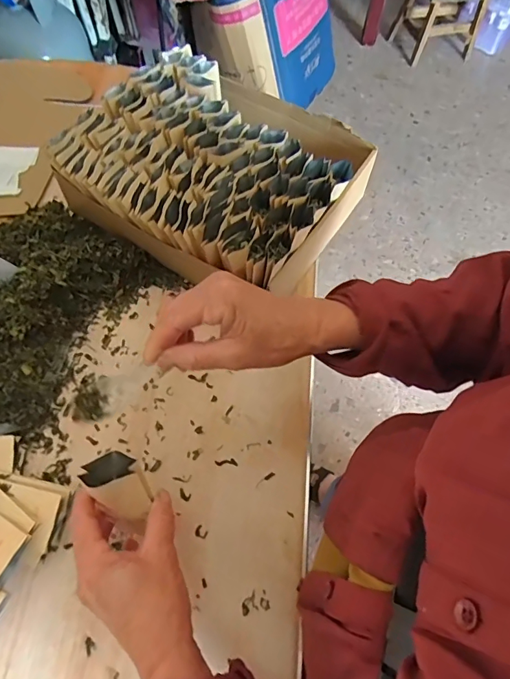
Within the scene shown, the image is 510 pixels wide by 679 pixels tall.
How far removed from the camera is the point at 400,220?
5.234ft

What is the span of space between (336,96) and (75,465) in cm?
192.2

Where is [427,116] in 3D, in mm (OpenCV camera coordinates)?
(715, -927, 1846)

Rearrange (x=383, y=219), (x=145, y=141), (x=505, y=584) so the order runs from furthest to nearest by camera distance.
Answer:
(x=383, y=219) > (x=145, y=141) > (x=505, y=584)

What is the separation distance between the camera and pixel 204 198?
0.491 metres

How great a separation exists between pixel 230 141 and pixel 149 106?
0.130m

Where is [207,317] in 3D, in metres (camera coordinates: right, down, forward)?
(-0.032, -0.014, 0.297)

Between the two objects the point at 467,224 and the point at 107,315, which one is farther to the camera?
the point at 467,224

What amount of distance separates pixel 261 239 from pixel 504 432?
12.13 inches

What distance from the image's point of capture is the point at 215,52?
121.0 centimetres

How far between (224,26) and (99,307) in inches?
36.63

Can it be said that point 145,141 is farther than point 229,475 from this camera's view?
Yes

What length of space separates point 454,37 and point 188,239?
223.3 cm

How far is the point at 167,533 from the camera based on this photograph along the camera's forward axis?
34.1 cm

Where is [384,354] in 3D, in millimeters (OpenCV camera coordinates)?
(99, 12, 343)

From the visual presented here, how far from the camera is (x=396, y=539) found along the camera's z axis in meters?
0.278

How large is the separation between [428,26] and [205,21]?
1.338 meters

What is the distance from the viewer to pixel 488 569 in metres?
0.186

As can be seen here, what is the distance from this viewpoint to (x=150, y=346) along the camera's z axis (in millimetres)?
315

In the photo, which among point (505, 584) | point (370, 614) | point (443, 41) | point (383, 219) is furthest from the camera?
point (443, 41)

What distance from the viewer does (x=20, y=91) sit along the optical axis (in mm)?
726

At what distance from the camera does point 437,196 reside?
64.87 inches

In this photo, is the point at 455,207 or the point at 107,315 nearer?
the point at 107,315
